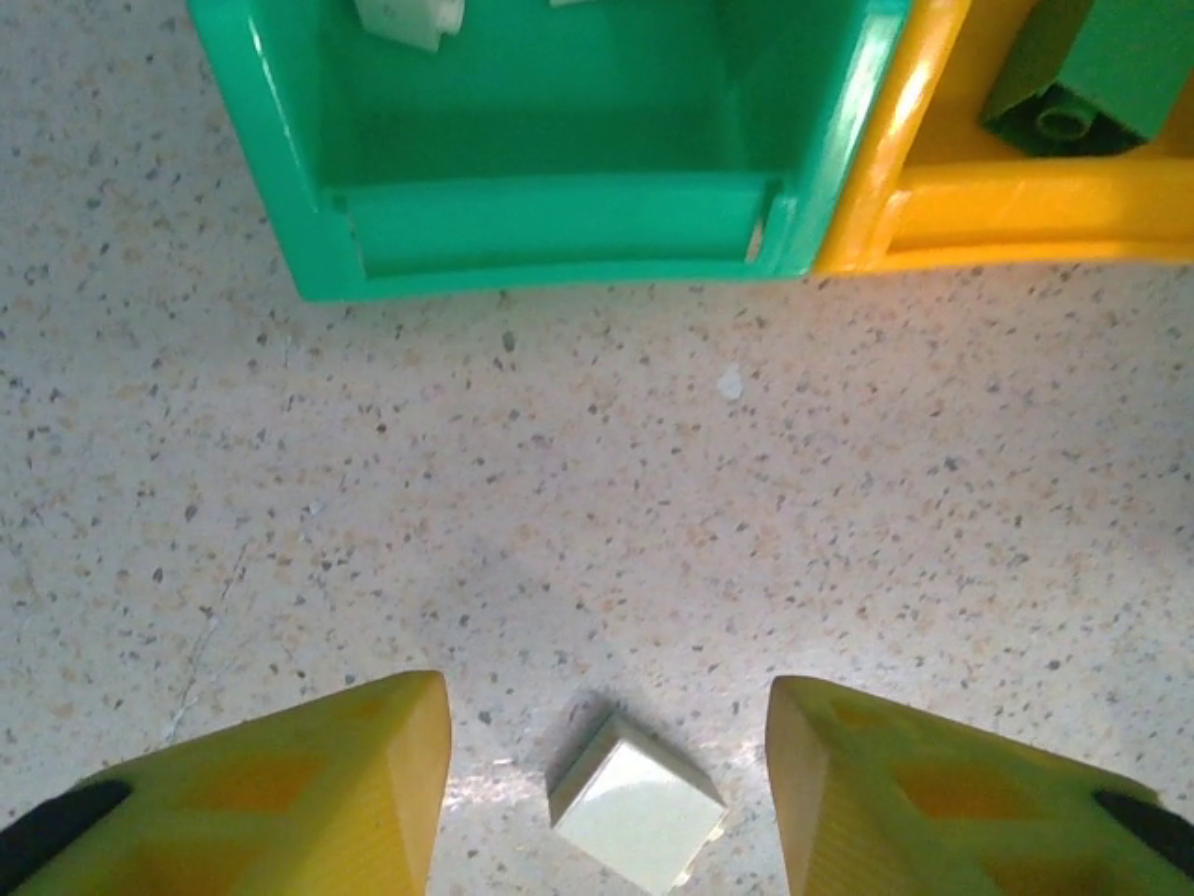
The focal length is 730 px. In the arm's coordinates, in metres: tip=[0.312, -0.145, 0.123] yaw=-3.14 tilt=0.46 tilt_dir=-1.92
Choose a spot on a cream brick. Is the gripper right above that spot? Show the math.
Cream brick: pixel (635, 803)
Going straight down, the gripper lands at: (541, 554)
Offset right in the picture ≈ 0.024 m
Offset up in the picture ≈ -0.066 m
Picture right, in the arm's axes = (cos(yaw), sin(yaw)) = (cos(-3.14), sin(-3.14)) = (-1.000, -0.002)
Picture up, in the arm's axes = (-sin(yaw), cos(yaw)) = (0.002, -1.000)
Move = offset right · picture right + offset up · picture up = 0.024 · (-1.000, -0.002) + (-0.066) · (0.002, -1.000) = (-0.024, 0.066) m
Goal = tip + move = (0.312, -0.145) + (-0.024, 0.066) = (0.288, -0.079) m
Distance to move = √((-0.024)² + 0.066²) = 0.070 m
Lined up (within 0.02 m)? 0.070 ≥ 0.02, so no
